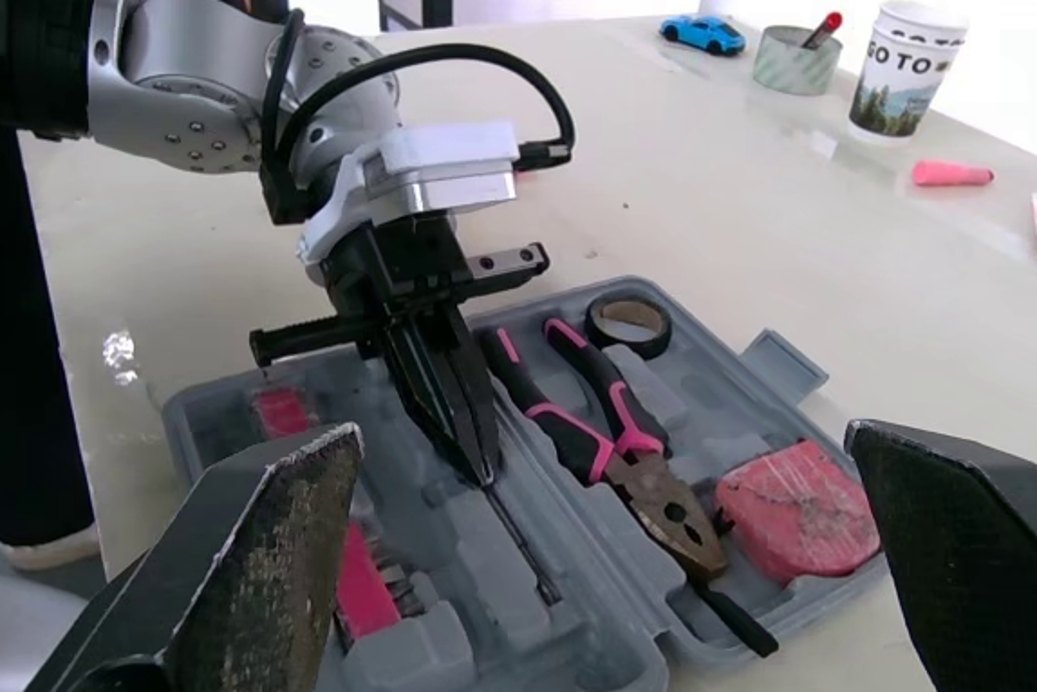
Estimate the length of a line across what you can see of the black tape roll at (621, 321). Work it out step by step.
Physical size ≈ 4.5 cm
Opposite edges: (585, 313), (671, 334)
Size in the image = √((671 - 585)² + (334 - 313)²) = 89 px
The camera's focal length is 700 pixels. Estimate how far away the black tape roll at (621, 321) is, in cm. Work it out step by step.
Distance from the camera = focal length · physical size / size in the image = 700 · 4.5 / 89 = 35.4 cm
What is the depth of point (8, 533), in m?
0.965
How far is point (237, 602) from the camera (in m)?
0.063
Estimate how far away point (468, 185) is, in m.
0.228
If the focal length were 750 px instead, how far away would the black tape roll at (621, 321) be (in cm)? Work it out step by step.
Distance from the camera = focal length · physical size / size in the image = 750 · 4.5 / 89 = 37.9 cm
